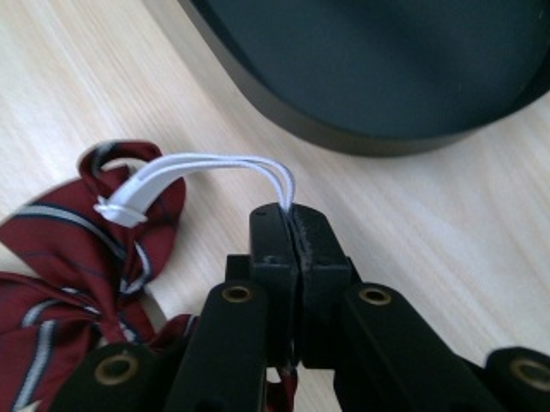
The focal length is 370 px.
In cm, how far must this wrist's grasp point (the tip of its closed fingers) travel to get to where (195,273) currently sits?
5.7

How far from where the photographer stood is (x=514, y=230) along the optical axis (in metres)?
0.162

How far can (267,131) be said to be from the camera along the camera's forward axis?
16.2 centimetres

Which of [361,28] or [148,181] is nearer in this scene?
[148,181]

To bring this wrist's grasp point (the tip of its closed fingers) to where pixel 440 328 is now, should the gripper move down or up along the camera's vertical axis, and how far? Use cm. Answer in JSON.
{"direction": "down", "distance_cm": 4.1}

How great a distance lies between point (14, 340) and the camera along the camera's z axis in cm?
14.2

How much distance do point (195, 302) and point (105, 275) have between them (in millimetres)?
37

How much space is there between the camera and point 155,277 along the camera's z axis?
14.8 centimetres

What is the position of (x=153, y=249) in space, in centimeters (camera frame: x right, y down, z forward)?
(-4.9, 1.8, 14.6)

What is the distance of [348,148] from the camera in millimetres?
152

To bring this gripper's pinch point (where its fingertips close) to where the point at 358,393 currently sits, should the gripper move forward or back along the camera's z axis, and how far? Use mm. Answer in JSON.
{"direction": "back", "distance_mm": 47}

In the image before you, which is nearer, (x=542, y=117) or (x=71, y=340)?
(x=71, y=340)

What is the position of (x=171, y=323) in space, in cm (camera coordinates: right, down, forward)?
(-4.1, 4.6, 14.3)

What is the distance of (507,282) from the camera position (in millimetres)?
159

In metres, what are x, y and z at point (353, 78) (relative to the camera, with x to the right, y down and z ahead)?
(0.033, -0.055, 0.164)

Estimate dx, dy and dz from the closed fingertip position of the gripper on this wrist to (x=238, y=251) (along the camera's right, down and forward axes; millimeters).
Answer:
(-16, 10, 43)

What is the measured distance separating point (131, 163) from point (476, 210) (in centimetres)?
14.7

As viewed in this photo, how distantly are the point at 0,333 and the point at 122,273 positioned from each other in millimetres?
57

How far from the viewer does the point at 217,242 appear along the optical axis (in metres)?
0.156

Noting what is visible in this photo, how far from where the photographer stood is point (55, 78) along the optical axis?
160mm

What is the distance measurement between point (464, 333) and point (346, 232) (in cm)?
6.2

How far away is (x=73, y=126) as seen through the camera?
158 millimetres

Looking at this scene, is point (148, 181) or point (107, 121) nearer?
point (148, 181)

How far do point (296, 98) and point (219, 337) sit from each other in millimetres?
124

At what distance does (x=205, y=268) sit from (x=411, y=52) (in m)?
0.128
